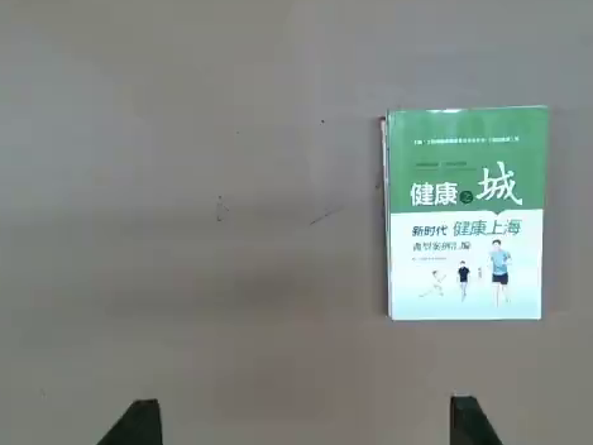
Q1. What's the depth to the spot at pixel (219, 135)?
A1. 23.7 in

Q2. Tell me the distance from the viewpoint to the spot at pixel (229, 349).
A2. 25.2 in

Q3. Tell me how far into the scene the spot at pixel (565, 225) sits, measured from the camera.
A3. 22.2 in

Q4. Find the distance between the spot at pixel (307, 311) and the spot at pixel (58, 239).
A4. 12.9 in

